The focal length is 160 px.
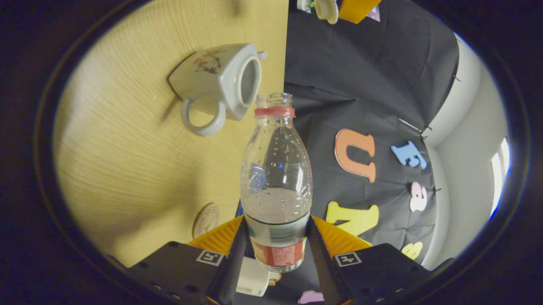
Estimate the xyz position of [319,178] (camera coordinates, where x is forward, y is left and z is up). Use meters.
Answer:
(0.672, -0.222, -0.139)

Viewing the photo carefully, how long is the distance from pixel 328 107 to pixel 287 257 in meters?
0.983

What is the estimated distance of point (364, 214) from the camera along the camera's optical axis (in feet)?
1.948

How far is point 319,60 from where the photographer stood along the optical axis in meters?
0.747

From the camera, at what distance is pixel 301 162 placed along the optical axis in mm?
106

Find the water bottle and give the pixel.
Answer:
(276, 180)

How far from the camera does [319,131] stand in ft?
2.616

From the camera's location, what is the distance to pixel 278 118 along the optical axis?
0.354 feet

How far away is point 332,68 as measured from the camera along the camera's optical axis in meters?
0.776

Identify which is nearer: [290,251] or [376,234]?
[290,251]

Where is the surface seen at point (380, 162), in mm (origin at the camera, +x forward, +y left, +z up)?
(760, -668, -72)

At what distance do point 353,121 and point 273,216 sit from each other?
983 millimetres

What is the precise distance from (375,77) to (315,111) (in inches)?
20.96

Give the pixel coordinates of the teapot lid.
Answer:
[326,8]

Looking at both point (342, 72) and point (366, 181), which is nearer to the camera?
point (366, 181)

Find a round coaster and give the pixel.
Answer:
[205,219]

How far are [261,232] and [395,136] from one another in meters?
1.285

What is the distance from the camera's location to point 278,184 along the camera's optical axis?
102mm

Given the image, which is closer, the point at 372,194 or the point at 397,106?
the point at 372,194

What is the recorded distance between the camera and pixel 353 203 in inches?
24.50
